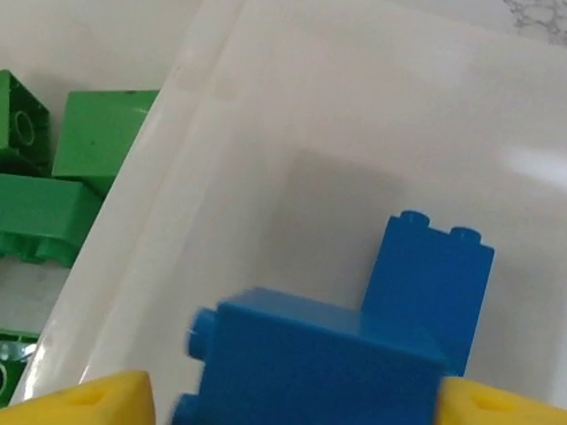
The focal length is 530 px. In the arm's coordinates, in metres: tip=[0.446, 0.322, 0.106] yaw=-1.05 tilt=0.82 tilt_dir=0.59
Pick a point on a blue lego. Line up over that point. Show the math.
Blue lego: at (307, 421)
Spot straight below the gripper: (288, 402)
Gap right in the image: about 0.004 m
Gap up in the image: about -0.003 m
Image right, in the arm's axes = (cos(yaw), sin(yaw)) = (cos(-1.05), sin(-1.05)) = (0.498, -0.867)
Image up, in the arm's axes = (-sin(yaw), cos(yaw)) = (0.867, 0.498)
Move = gap right * image right + gap up * image up = 0.004 * (0.498, -0.867) + (-0.003) * (0.867, 0.498) = (-0.001, -0.005) m
New position = tip + move = (0.446, 0.322) + (-0.001, -0.005) = (0.445, 0.317) m
Distance to move = sqrt((-0.001)^2 + (-0.005)^2) = 0.005 m
Lined up before moving (within 0.02 m)? 0.005 < 0.02, so yes
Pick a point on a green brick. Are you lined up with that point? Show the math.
Green brick: at (101, 123)
Spot straight below the gripper: (288, 402)
Gap right in the image: about -0.066 m
Gap up in the image: about 0.086 m
Image right, in the arm's axes = (cos(yaw), sin(yaw)) = (cos(-1.05), sin(-1.05)) = (0.498, -0.867)
Image up, in the arm's axes = (-sin(yaw), cos(yaw)) = (0.867, 0.498)
Move = gap right * image right + gap up * image up = -0.066 * (0.498, -0.867) + 0.086 * (0.867, 0.498) = (0.042, 0.100) m
New position = tip + move = (0.446, 0.322) + (0.042, 0.100) = (0.488, 0.422) m
Distance to move = sqrt(0.042^2 + 0.100^2) = 0.108 m
Lined up (within 0.02 m)? 0.108 >= 0.02, so no
